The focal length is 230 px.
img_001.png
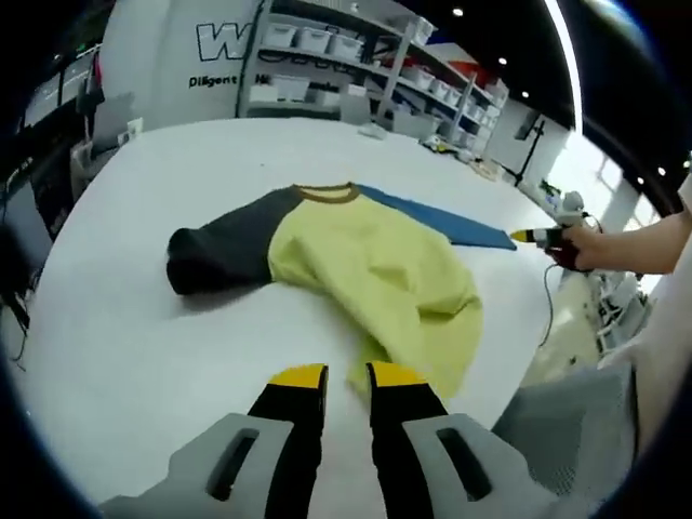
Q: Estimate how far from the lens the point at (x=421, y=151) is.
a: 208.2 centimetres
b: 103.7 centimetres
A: b: 103.7 centimetres
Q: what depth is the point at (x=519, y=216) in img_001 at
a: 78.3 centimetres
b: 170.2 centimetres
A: a: 78.3 centimetres
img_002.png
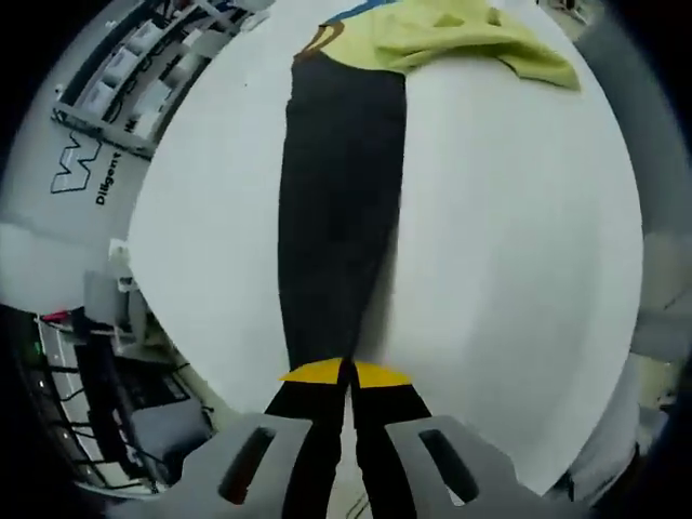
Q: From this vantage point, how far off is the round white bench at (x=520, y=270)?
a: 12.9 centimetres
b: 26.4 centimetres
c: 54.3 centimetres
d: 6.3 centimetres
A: a: 12.9 centimetres
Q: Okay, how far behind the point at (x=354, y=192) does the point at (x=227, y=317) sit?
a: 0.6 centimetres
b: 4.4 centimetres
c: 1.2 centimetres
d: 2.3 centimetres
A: b: 4.4 centimetres
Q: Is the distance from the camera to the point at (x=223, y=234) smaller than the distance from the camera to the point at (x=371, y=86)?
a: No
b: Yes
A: a: No
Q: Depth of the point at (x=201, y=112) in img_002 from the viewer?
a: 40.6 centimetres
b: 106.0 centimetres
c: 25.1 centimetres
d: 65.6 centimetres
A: a: 40.6 centimetres
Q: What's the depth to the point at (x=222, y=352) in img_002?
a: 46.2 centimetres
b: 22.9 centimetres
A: b: 22.9 centimetres
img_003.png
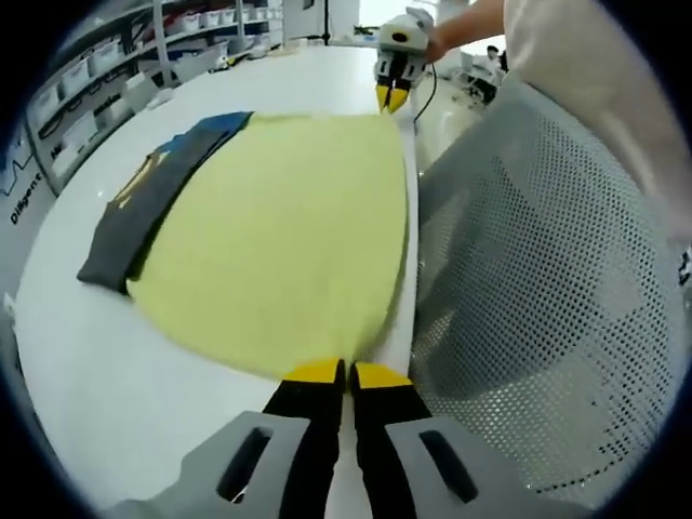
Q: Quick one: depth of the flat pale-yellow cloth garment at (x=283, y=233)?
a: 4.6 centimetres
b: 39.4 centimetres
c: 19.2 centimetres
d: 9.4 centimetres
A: c: 19.2 centimetres
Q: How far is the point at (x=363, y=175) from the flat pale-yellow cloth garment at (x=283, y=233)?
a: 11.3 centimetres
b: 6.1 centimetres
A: a: 11.3 centimetres
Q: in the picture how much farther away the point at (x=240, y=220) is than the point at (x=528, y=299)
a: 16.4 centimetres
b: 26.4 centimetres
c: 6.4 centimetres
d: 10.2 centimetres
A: d: 10.2 centimetres
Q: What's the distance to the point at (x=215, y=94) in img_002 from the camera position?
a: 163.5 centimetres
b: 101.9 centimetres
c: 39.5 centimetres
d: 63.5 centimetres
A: c: 39.5 centimetres
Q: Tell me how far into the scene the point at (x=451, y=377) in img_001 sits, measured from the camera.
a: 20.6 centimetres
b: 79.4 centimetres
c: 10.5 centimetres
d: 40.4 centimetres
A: a: 20.6 centimetres
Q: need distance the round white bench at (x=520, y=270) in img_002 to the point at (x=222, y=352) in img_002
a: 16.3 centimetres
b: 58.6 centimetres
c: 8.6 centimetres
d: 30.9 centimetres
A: d: 30.9 centimetres
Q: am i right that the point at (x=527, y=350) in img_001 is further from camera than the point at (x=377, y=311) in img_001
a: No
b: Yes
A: b: Yes
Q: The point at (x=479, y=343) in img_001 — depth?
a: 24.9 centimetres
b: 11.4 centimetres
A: a: 24.9 centimetres
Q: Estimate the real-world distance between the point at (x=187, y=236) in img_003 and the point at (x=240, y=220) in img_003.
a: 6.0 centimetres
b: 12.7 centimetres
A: a: 6.0 centimetres
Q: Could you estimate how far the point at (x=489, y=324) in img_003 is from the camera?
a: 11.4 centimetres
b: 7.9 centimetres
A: a: 11.4 centimetres
